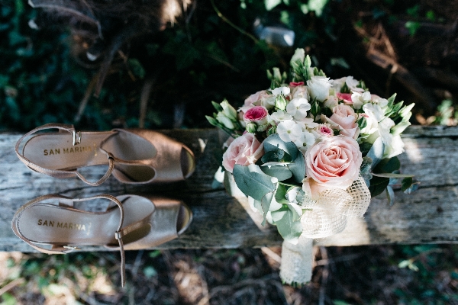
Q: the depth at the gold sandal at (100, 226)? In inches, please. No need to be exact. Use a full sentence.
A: Along the camera's viewing axis, the gold sandal at (100, 226) is 26 in out.
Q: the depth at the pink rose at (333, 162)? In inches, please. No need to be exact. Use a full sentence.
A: Along the camera's viewing axis, the pink rose at (333, 162) is 18 in out.
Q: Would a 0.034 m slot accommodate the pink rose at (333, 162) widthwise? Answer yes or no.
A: no
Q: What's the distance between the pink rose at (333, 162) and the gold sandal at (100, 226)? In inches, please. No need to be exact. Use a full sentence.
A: Measured in 3D, the distance from the pink rose at (333, 162) to the gold sandal at (100, 226) is 14 in.
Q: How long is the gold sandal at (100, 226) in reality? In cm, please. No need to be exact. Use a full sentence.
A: In real life, the gold sandal at (100, 226) is about 25 cm long.
